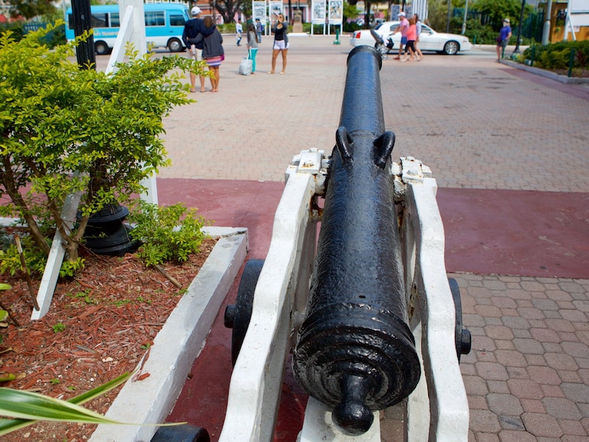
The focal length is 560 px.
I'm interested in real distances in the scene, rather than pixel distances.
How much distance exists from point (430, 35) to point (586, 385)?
2568 centimetres

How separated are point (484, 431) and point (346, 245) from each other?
1635mm

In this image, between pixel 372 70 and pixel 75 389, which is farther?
pixel 372 70

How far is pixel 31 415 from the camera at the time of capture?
1099 mm

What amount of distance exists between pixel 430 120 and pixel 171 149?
5.20 metres

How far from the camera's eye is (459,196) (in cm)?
643

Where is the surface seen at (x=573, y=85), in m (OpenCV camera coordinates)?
(7.79, -3.79, 16.05)

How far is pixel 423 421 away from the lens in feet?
6.91

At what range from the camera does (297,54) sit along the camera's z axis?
26.3m

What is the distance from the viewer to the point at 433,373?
69.5 inches

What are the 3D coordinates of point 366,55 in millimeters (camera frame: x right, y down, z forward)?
(464, -1067, 3632)

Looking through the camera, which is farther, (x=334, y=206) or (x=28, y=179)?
(x=28, y=179)

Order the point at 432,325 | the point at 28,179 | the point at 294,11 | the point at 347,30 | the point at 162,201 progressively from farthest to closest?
the point at 294,11, the point at 347,30, the point at 162,201, the point at 28,179, the point at 432,325

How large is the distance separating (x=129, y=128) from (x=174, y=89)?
18.0 inches

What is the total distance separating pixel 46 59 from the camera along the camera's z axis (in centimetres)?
309

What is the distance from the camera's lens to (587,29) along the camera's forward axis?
89.5ft

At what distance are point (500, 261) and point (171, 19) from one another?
26.7m

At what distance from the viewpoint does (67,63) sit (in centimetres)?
321

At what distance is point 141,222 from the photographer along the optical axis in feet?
13.0

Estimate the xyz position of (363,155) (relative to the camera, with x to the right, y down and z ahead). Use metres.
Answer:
(0.30, -0.28, 2.42)

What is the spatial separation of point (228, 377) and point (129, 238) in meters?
1.45

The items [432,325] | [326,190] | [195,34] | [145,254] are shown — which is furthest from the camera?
[195,34]
